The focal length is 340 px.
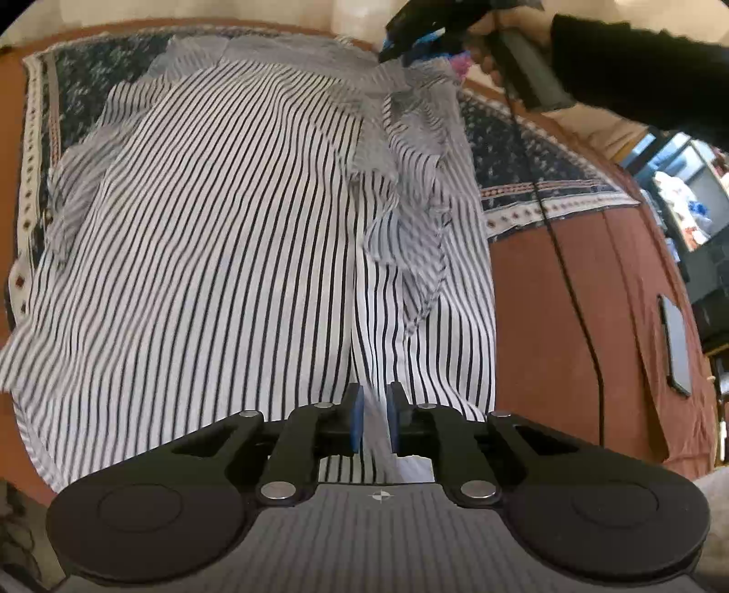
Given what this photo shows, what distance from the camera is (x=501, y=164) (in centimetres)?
35.0

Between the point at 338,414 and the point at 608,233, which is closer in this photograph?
the point at 338,414

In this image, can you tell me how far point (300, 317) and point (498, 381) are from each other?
0.139 m

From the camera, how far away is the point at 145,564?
0.112 ft

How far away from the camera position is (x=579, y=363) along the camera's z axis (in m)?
0.253

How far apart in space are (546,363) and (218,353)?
22.9 centimetres

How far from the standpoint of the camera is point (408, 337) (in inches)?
7.43

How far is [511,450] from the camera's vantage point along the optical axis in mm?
72

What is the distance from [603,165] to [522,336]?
0.536 metres

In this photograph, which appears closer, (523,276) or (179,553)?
(179,553)

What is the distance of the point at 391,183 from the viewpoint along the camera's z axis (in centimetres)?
23.4

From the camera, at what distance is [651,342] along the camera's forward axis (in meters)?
0.307

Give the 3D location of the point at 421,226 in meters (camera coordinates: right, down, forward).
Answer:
(0.031, -0.062, 0.228)

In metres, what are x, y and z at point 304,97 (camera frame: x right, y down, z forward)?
(-0.068, -0.206, 0.266)

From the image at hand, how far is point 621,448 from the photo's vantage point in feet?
0.748

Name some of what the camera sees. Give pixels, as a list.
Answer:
- dark patterned cloth [87, 78]
- striped shirt [219, 237]

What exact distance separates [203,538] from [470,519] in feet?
0.157

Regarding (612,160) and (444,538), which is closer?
(444,538)
